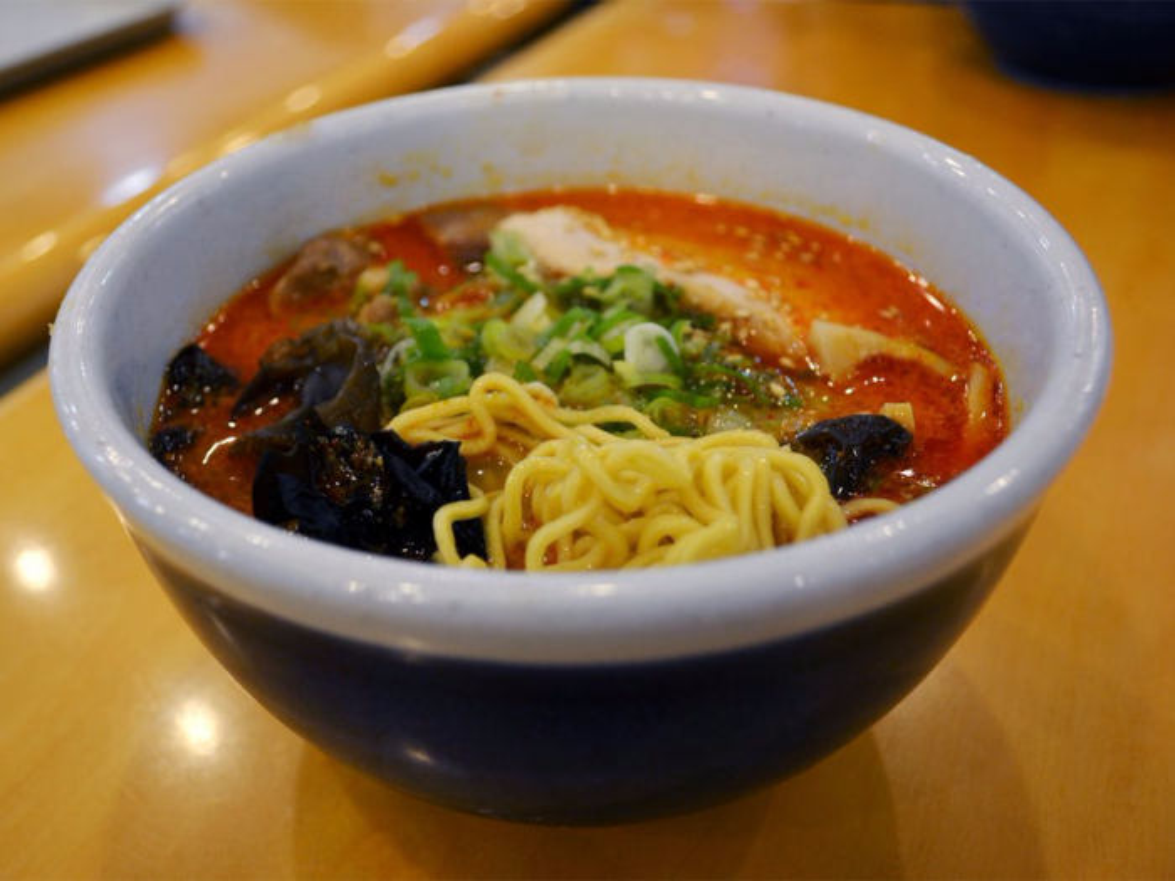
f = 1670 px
### From this vantage point, how far off is the black fungus slice at (x=365, y=490)? Tell me briefly.
Close to 34.0 centimetres.

### At what distance from the camera does the surface at (x=318, y=660) appear? Tell me briefly.
The depth is 27.1 centimetres.

### Which one is more distant from the lens: the surface at (x=460, y=618) or the surface at (x=1123, y=703)? Tell me briefly.
The surface at (x=1123, y=703) lies farther out.

### Could you work out the distance between the surface at (x=460, y=618) and the black fungus slice at (x=365, y=490)? Tell me briefly.
It comes to 9.1 centimetres.

### In this picture, how far from the camera is the surface at (x=558, y=202)? Tell me briefly.
Approximately 47.5 centimetres.

### Please give distance of the surface at (x=318, y=660) from the surface at (x=558, y=202). Tell me briefly.
Straight line: 23.1 centimetres.

